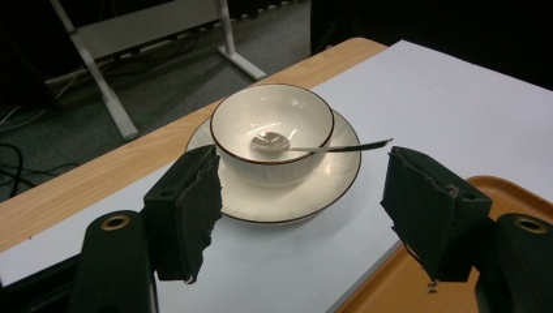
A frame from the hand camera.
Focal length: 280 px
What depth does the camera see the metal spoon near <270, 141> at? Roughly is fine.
12 in
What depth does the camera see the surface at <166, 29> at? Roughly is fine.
60 in
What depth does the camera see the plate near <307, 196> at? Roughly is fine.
11 in
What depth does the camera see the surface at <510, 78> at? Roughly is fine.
16 in
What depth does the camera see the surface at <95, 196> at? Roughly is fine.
13 in
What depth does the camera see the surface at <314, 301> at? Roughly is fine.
9 in
